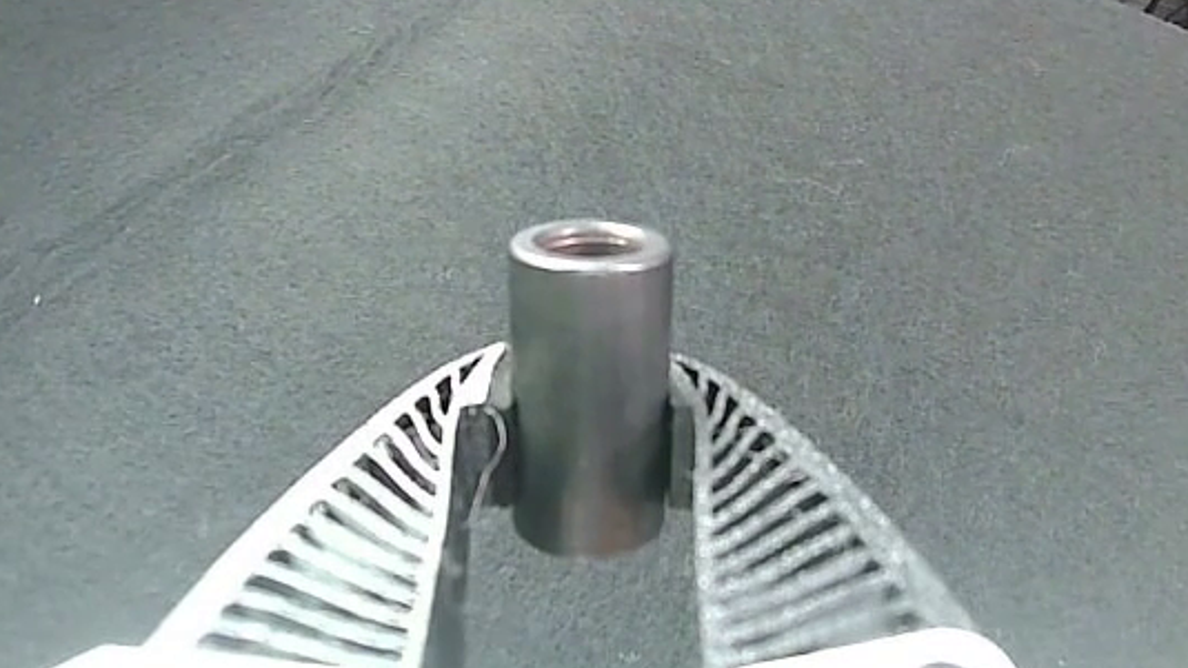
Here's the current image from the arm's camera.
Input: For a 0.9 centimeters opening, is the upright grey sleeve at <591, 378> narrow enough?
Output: no
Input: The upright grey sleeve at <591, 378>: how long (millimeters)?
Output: 41 millimeters
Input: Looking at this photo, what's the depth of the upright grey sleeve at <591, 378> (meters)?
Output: 0.117 meters
